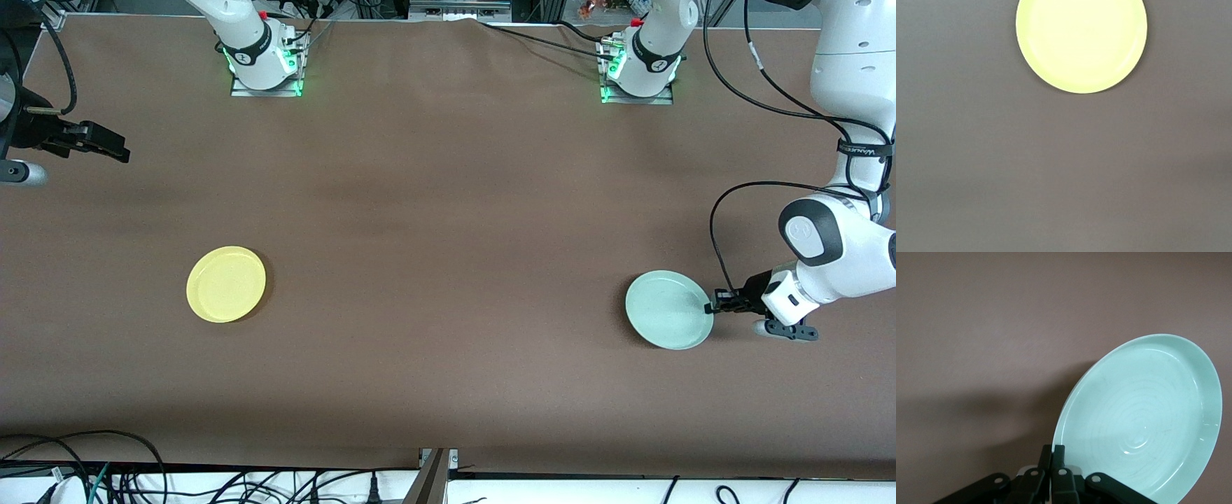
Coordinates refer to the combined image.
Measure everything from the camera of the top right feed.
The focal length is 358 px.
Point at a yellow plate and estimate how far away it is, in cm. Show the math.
Location: (1081, 25)
Edges: (1016, 25), (1148, 25)
Size in pixels = 1148 - 1016 = 132 px
Actual size ≈ 18.6 cm
Distance from the camera = focal length × actual size / size in pixels = 358 × 18.6 / 132 = 50.4 cm
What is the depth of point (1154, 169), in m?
0.585
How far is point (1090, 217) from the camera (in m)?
0.608
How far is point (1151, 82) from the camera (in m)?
0.543
